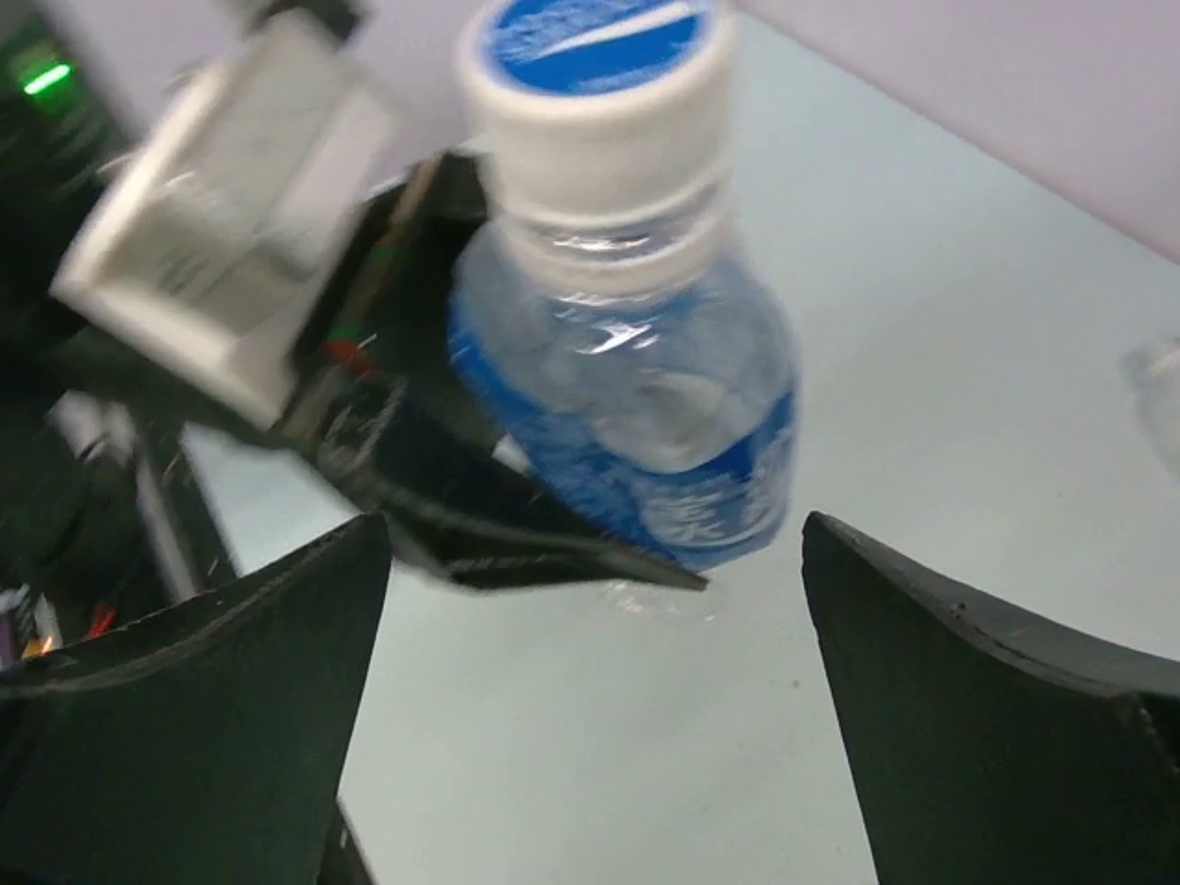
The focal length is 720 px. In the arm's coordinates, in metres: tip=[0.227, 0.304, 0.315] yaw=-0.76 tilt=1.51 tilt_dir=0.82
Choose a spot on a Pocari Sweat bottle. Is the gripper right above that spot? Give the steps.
Pocari Sweat bottle: pixel (620, 340)
Spot straight below the gripper: (592, 528)
Offset right in the picture ≈ 0.010 m
Offset up in the picture ≈ 0.003 m
Picture right, in the arm's axes = (cos(yaw), sin(yaw)) = (cos(-0.76), sin(-0.76)) = (0.725, -0.689)
Picture up, in the arm's axes = (-sin(yaw), cos(yaw)) = (0.689, 0.725)
Move = offset right * picture right + offset up * picture up = 0.010 * (0.725, -0.689) + 0.003 * (0.689, 0.725) = (0.009, -0.005) m
New position = tip + move = (0.227, 0.304) + (0.009, -0.005) = (0.236, 0.299) m
Distance to move = sqrt(0.009^2 + (-0.005)^2) = 0.010 m
Lined up (within 0.02 m)? 0.010 < 0.02, so yes
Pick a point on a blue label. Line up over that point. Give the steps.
Blue label: pixel (563, 47)
Spot straight below the gripper: (592, 528)
Offset right in the picture ≈ 0.007 m (measured parallel to the ground, though from here the point appears left of the landing spot)
Offset up in the picture ≈ 0.008 m
Picture right, in the arm's axes = (cos(yaw), sin(yaw)) = (cos(-0.76), sin(-0.76)) = (0.725, -0.689)
Picture up, in the arm's axes = (-sin(yaw), cos(yaw)) = (0.689, 0.725)
Move = offset right * picture right + offset up * picture up = 0.007 * (0.725, -0.689) + 0.008 * (0.689, 0.725) = (0.011, 0.001) m
New position = tip + move = (0.227, 0.304) + (0.011, 0.001) = (0.238, 0.305) m
Distance to move = sqrt(0.011^2 + 0.001^2) = 0.011 m
Already lined up (within 0.02 m)? 0.011 < 0.02, so yes
